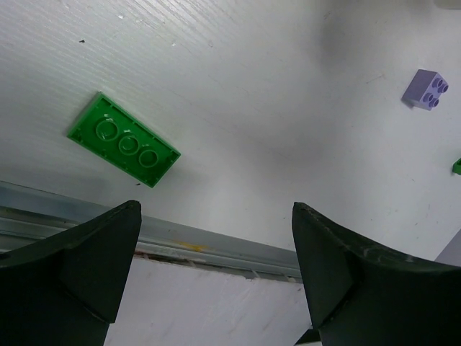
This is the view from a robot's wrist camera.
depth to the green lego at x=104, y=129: 16.9 centimeters
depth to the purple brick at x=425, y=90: 28.7 centimeters
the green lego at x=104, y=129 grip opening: 3.1 centimeters
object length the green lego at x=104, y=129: 6.4 centimeters
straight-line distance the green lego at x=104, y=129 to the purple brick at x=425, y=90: 30.8 centimeters
